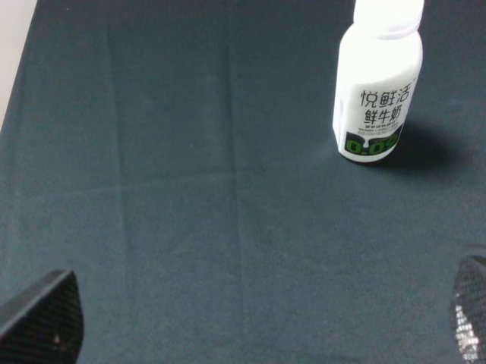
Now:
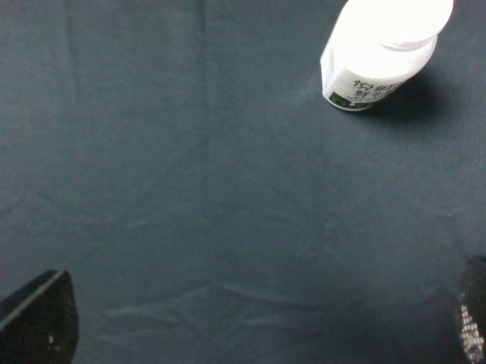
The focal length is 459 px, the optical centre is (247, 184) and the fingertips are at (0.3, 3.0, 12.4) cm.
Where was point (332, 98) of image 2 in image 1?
[348, 145]
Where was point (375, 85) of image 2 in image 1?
[379, 92]
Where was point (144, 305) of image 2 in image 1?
out of view
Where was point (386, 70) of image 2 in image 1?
[384, 71]
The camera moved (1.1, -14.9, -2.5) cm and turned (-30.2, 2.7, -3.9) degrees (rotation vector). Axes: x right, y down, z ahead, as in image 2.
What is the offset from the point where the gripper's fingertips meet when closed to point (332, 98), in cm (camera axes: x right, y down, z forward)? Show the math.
Match in image 1: (348, 145)
Lens distortion: small
Corrected for the turn = (348, 145) rotated by (30.2, -2.7, 3.9) degrees = (356, -127)
Disparity in y = -127 − 98 = -225 px
Pixels from centre = -127 − 184 = -311 px
Depth = (focal length × move down − pixels from centre × move ahead) / disparity = (459 × (-14.9) − (-311) × (-2.5)) / (-225) = (-6839.1 − 777.5) / (-225) = -7616.6 / (-225) = 33.9 cm
Right of the camera = (x − centre x) × depth / focal length = (332 − 247) × 33.9 / 459 = 6.3 cm
Down from the camera = (y − centre y) × depth / focal length = (98 − 184) × 33.9 / 459 = -6.4 cm
Offset = (right, down, depth) − fingertips = (6.3, -6.4, 33.9) − (0.3, 3.0, 12.4) = (6.0, -9.4, 21.5) cm
Between the fingers? no
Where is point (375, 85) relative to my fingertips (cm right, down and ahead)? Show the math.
Match in image 1: (379, 92)
Lens distortion: small
Corrected for the turn = (379, 92) rotated by (30.2, -2.7, 3.9) degrees = (408, -205)
Disparity in y = -205 − 85 = -290 px
Pixels from centre = -205 − 184 = -389 px
Depth = (focal length × move down − pixels from centre × move ahead) / disparity = (459 × (-14.9) − (-389) × (-2.5)) / (-290) = (-6839.1 − 972.5) / (-290) = -7811.6 / (-290) = 26.9 cm
Right of the camera = (x − centre x) × depth / focal length = (375 − 247) × 26.9 / 459 = 7.5 cm
Down from the camera = (y − centre y) × depth / focal length = (85 − 184) × 26.9 / 459 = -5.8 cm
Offset = (right, down, depth) − fingertips = (7.5, -5.8, 26.9) − (0.3, 3.0, 12.4) = (7.2, -8.8, 14.5) cm
Between the fingers? no
